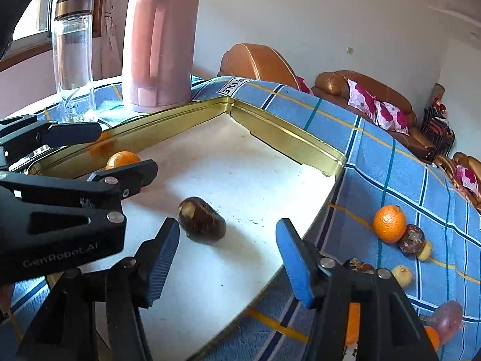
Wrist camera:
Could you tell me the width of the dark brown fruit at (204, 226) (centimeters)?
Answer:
~4.0 centimeters
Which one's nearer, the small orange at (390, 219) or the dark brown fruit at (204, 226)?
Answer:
the dark brown fruit
